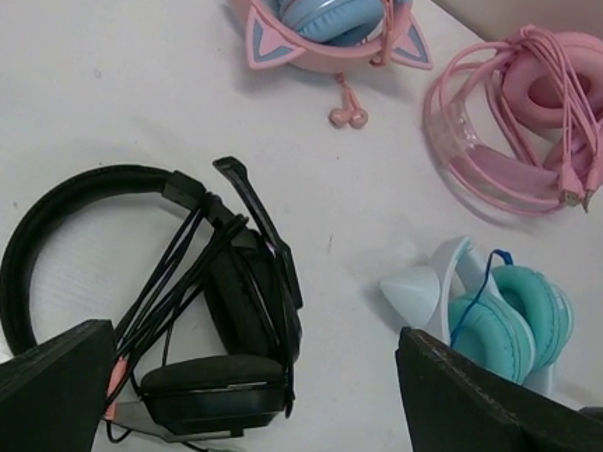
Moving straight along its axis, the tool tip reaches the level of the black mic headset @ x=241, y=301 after 5 inches.
